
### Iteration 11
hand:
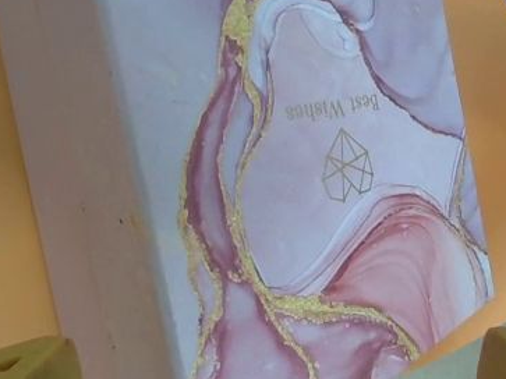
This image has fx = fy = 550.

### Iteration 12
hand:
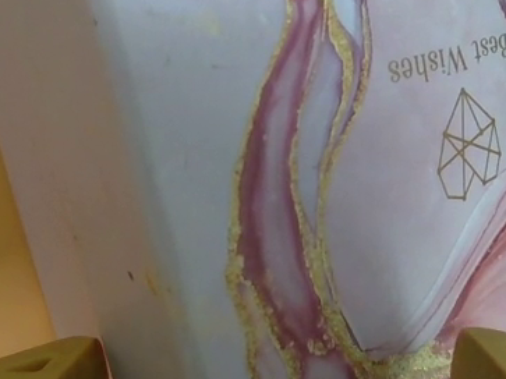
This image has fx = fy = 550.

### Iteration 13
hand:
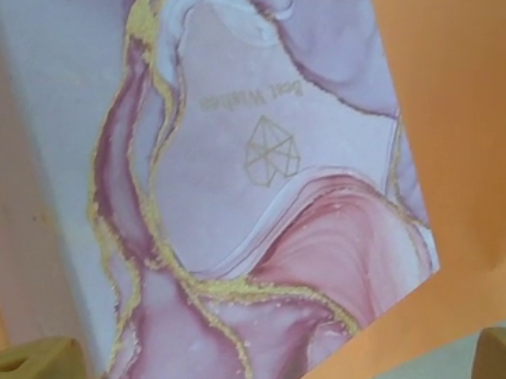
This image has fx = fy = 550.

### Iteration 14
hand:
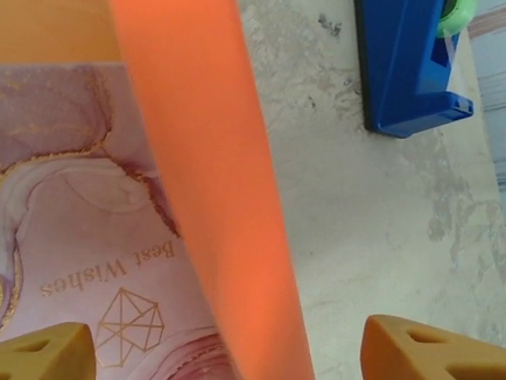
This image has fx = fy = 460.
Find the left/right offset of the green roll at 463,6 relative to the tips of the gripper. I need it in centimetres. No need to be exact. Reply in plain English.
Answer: About 18 cm to the right.
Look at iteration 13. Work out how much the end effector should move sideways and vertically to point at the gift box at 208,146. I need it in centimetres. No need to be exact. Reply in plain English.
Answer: 2 cm to the left and 1 cm up in the end effector's frame.
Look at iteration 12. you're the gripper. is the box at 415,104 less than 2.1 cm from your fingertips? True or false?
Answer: false
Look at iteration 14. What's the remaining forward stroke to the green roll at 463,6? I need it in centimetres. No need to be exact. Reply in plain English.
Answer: 30 cm along the approach axis.
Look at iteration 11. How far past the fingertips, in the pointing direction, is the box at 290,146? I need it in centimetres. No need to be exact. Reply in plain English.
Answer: About 7 cm, forward only.
